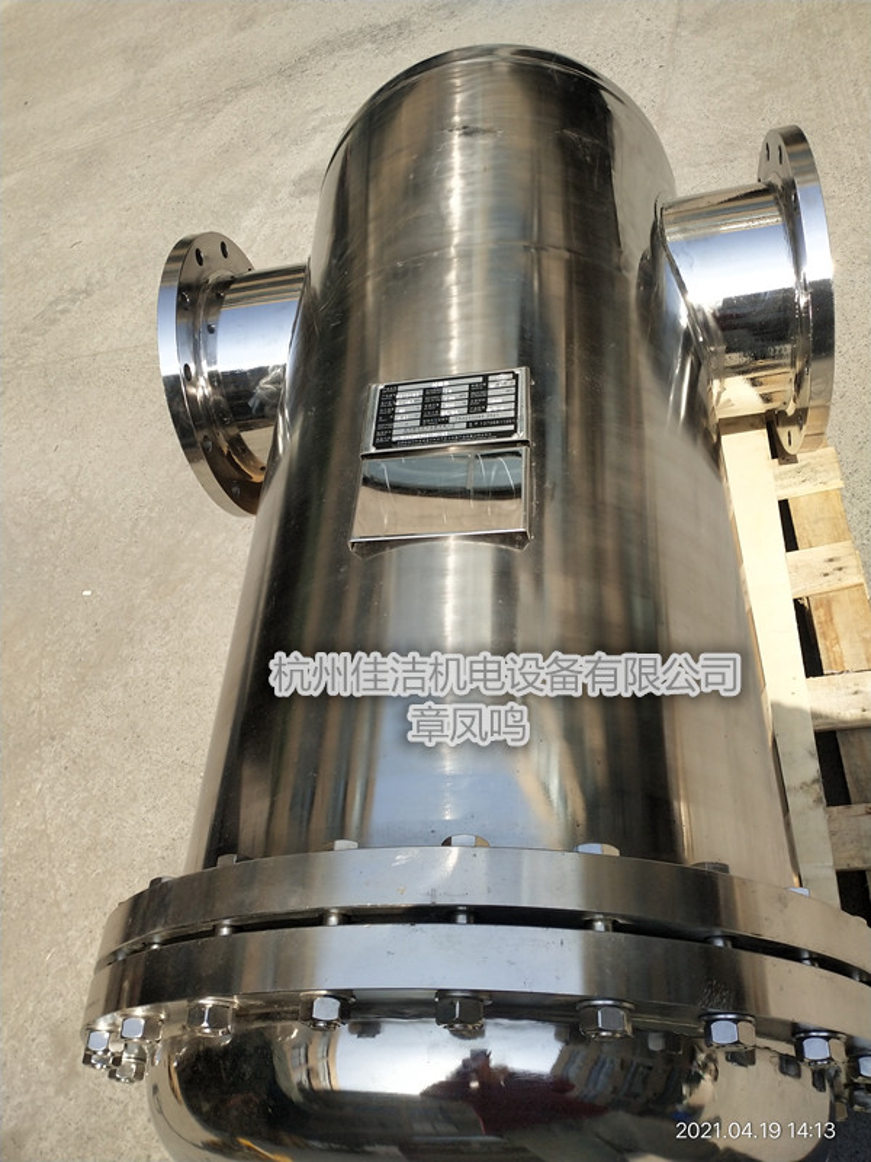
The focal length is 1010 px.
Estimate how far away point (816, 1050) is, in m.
0.701
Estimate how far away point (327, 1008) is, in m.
0.658
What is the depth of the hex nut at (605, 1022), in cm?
65.0
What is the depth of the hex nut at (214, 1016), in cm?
70.5
